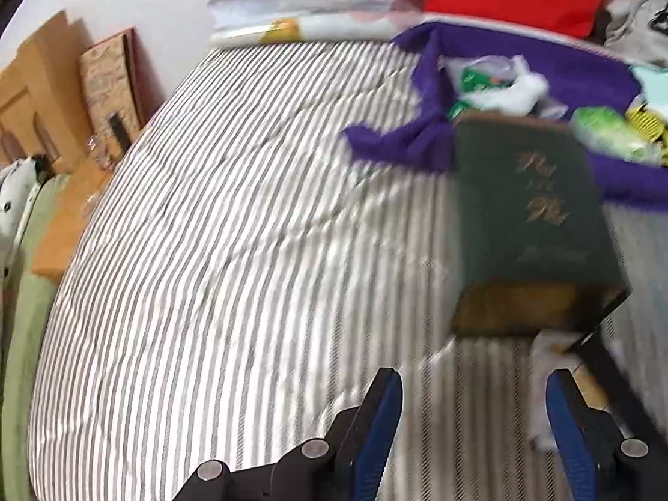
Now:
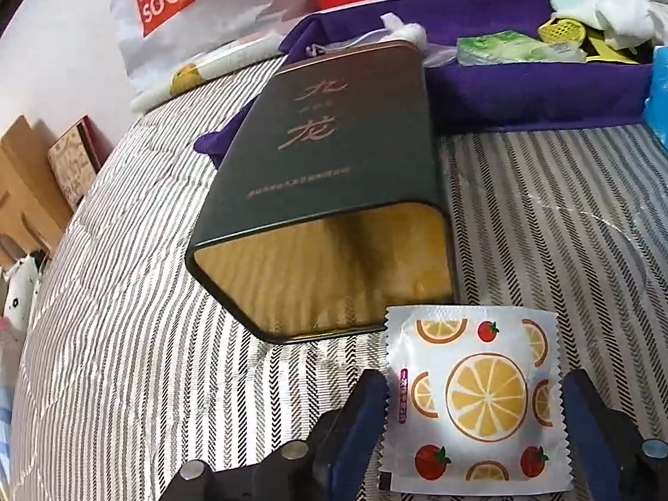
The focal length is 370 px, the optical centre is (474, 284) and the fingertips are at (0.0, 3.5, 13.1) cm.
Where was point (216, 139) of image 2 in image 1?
[377, 138]
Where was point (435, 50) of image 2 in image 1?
[549, 104]
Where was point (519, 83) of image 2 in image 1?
[621, 176]
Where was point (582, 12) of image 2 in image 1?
[667, 112]
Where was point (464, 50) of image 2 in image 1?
[580, 124]
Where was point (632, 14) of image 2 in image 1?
out of view
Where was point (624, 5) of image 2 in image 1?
out of view
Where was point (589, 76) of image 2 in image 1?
[666, 182]
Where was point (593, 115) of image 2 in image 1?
[656, 203]
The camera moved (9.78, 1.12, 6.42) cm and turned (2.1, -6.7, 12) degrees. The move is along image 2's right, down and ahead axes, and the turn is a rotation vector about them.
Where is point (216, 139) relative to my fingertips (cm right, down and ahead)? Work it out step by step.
In image 1: (377, 138)
Lens distortion: too large to triangulate
Depth by eye ≈ 16.6 cm
Right of the camera ≈ -15.2 cm
Down from the camera ≈ -8.5 cm
Offset = (right, down, depth) - fingertips = (-15.2, -8.5, 16.6) - (0.0, 3.5, 13.1) = (-15.2, -12.0, 3.5) cm
Between the fingers? no
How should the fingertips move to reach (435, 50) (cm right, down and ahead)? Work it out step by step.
In image 1: (549, 104)
Lens distortion: too large to triangulate
Depth by eye ≈ 24.5 cm
Right of the camera ≈ -3.0 cm
Down from the camera ≈ -18.2 cm
Offset = (right, down, depth) - fingertips = (-3.0, -18.2, 24.5) - (0.0, 3.5, 13.1) = (-3.0, -21.7, 11.4) cm
Between the fingers? no
